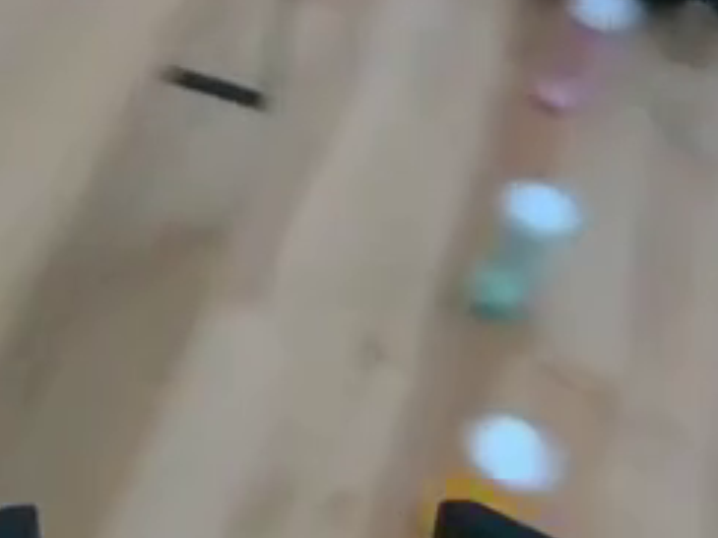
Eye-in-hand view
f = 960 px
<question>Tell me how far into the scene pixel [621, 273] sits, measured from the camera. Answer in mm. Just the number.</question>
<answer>488</answer>
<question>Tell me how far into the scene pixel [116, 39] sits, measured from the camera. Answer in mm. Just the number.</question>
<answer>285</answer>
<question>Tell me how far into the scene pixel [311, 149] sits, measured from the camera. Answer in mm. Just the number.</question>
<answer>494</answer>
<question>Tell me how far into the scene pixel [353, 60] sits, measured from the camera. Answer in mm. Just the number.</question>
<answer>546</answer>
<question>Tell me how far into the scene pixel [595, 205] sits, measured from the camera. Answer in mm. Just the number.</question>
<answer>515</answer>
